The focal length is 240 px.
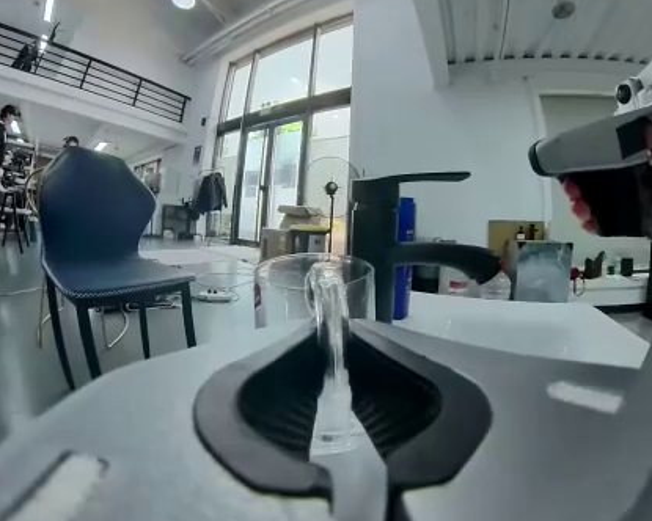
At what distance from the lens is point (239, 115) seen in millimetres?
4426

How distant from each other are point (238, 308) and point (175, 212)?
14.738ft

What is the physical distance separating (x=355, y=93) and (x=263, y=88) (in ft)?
7.89

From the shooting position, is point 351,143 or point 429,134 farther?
point 351,143

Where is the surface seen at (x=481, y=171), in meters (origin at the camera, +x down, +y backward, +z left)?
(-0.941, -2.287, -1.791)

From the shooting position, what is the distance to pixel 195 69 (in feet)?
15.32

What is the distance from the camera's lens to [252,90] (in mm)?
4116

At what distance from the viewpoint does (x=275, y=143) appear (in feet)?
12.96

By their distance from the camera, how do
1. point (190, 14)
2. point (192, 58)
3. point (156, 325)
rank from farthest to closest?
1. point (192, 58)
2. point (190, 14)
3. point (156, 325)

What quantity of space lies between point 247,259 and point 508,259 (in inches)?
125.25

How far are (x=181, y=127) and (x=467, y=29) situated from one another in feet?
20.32

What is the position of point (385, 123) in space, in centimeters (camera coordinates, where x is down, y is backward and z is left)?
(-178.5, -272.1, -80.3)

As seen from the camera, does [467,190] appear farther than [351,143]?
No

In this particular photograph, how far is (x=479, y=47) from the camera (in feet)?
5.57

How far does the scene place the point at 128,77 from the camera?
3.42 metres

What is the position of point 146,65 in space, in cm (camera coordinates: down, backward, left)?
(-443.3, -363.5, 442.5)

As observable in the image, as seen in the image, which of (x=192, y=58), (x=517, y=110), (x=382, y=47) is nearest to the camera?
(x=517, y=110)

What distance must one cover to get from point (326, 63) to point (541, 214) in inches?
158.97

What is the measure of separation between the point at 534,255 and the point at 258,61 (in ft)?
19.59

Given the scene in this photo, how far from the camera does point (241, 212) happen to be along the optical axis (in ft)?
14.85

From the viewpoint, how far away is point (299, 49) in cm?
347.7

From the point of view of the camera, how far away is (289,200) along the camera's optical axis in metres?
3.93
